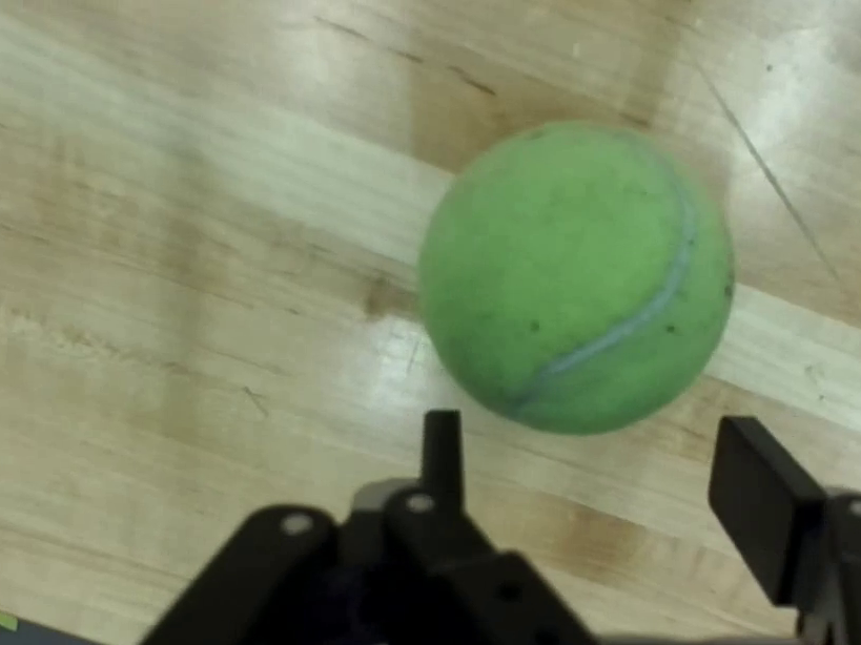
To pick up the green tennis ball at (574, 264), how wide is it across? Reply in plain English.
I'd estimate 6.1 centimetres.
